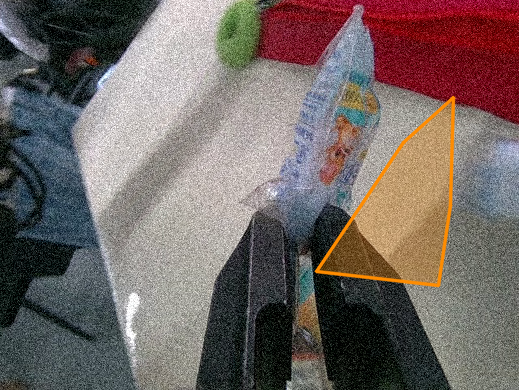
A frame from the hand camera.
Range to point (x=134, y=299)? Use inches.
10.9 inches

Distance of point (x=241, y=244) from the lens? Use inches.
2.9 inches

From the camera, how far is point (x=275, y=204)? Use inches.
3.1 inches

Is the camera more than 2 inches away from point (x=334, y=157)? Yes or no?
yes

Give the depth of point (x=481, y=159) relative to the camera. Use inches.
5.7 inches

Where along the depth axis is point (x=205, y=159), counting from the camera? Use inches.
11.5 inches

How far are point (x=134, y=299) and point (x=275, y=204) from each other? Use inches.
9.6 inches

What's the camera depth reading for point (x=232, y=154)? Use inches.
10.6 inches

